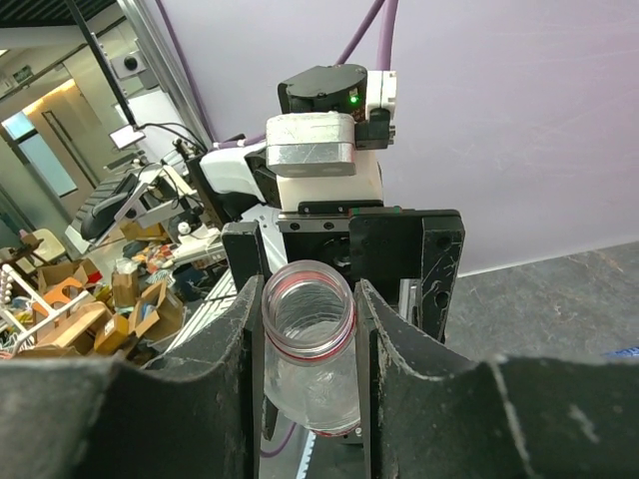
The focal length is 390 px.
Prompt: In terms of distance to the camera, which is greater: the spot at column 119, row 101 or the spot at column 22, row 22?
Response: the spot at column 22, row 22

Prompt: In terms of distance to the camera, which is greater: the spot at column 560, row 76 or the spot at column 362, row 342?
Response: the spot at column 560, row 76

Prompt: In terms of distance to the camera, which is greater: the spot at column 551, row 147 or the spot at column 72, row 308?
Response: the spot at column 72, row 308

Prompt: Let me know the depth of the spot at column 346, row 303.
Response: about 13.2 cm

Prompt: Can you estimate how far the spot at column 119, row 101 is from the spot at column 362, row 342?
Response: about 62.7 cm

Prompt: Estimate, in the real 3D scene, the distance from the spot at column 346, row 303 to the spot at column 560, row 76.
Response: about 64.4 cm

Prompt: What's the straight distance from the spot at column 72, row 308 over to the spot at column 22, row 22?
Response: about 318.7 cm

